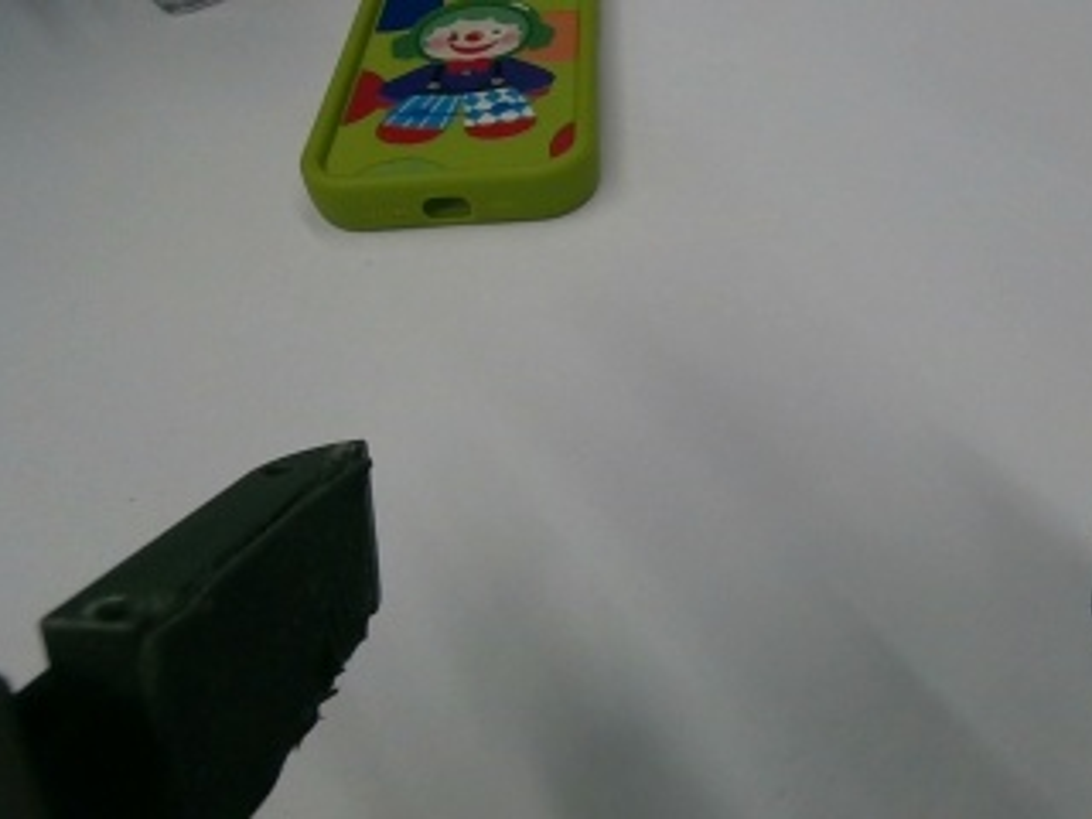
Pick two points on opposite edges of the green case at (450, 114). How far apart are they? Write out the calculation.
Physical size ~ 7.5 cm
Endpoints: (319, 114), (595, 114)
Size in pixels = 595 - 319 = 276 px
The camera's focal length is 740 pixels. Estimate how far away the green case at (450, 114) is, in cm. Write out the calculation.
Depth = focal length * physical size / size in pixels = 740 * 7.5 / 276 = 20.1 cm
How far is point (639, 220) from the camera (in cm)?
18.9
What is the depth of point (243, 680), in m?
0.06
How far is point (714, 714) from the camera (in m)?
0.12
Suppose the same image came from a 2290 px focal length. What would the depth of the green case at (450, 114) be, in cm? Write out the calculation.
Depth = focal length * physical size / size in pixels = 2290 * 7.5 / 276 = 62.2 cm
